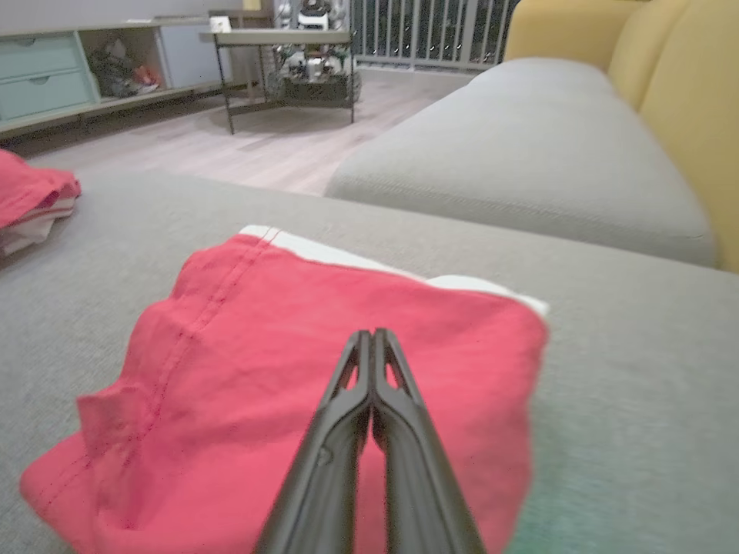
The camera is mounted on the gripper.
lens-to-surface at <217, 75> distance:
227 centimeters.
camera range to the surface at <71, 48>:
161 centimeters.
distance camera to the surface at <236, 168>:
150 centimeters.
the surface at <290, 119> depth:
213 centimeters.
